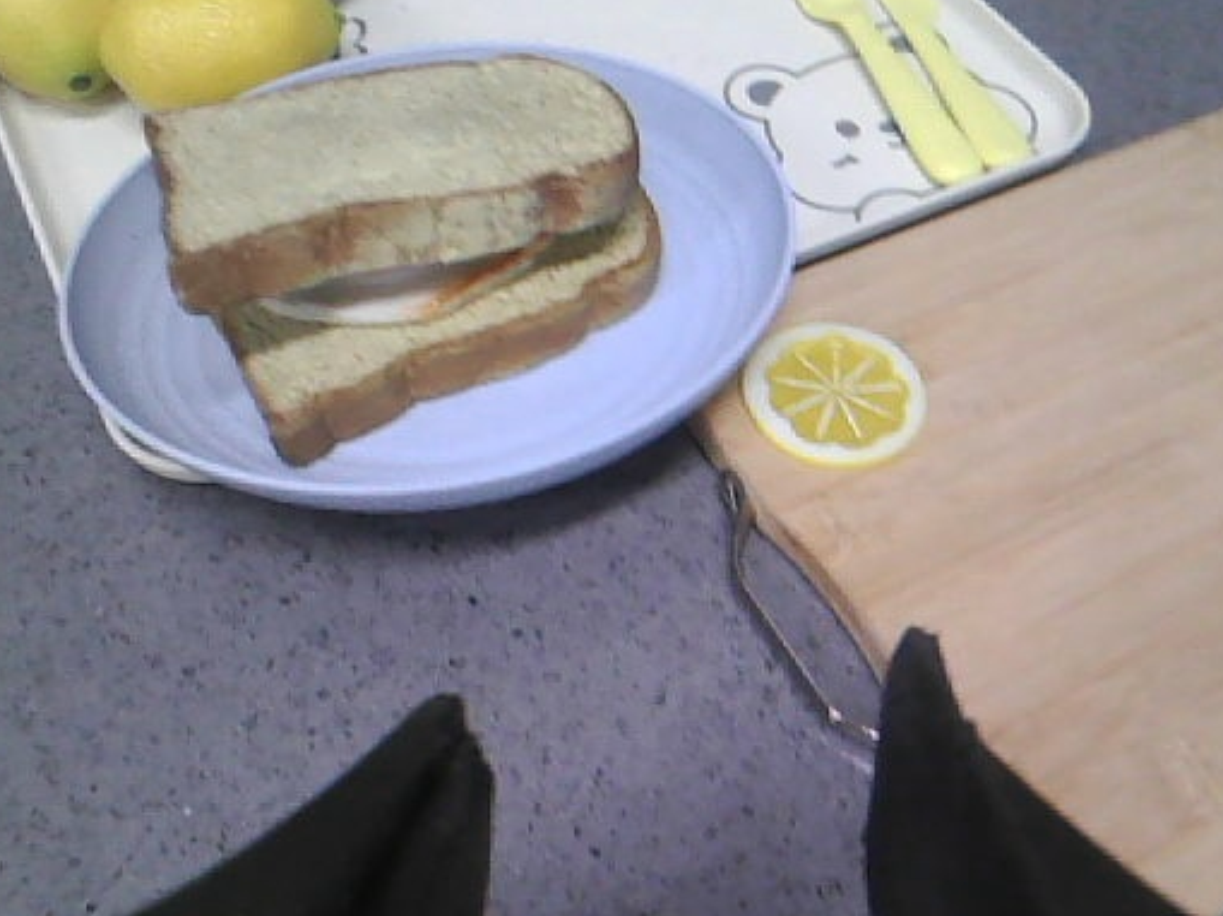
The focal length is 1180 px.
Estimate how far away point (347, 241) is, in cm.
32.0
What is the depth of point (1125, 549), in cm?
34.7
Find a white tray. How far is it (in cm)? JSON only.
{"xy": [786, 73], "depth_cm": 48.5}
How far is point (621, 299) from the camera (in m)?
0.368
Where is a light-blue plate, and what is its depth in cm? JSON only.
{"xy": [152, 361], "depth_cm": 36.5}
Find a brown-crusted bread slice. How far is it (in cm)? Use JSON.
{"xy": [301, 186], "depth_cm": 32.4}
